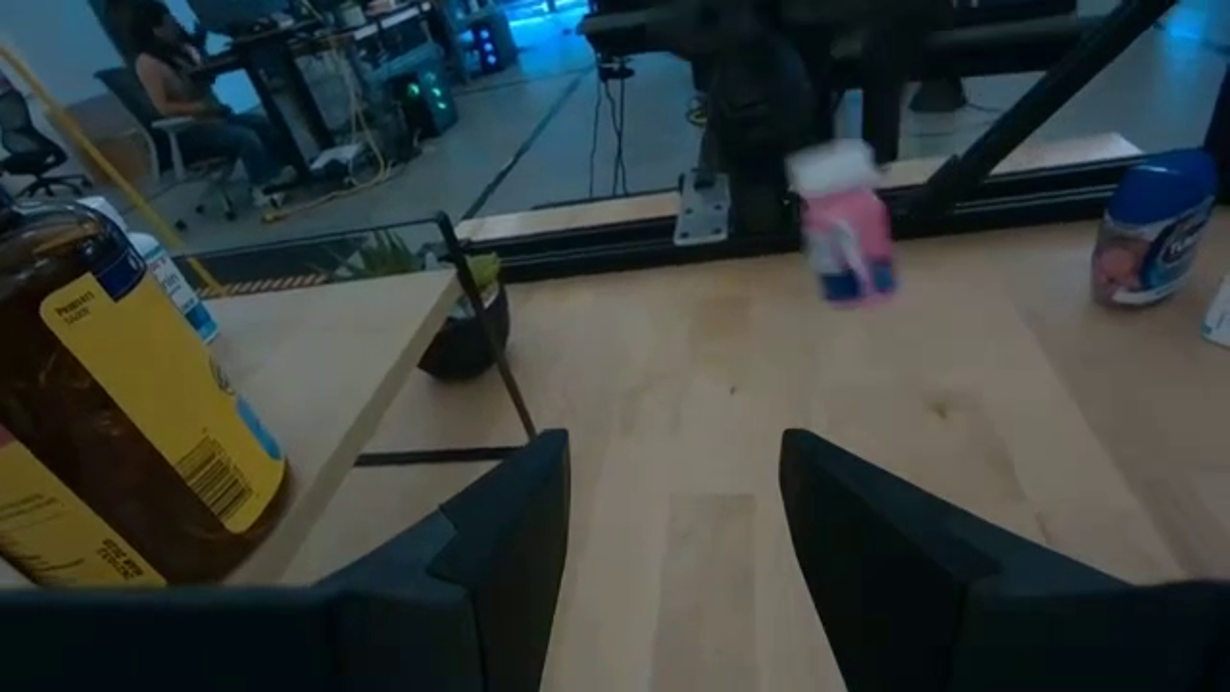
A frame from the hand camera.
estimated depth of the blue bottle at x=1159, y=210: 37.4 centimeters
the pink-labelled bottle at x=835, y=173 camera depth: 31.3 centimeters
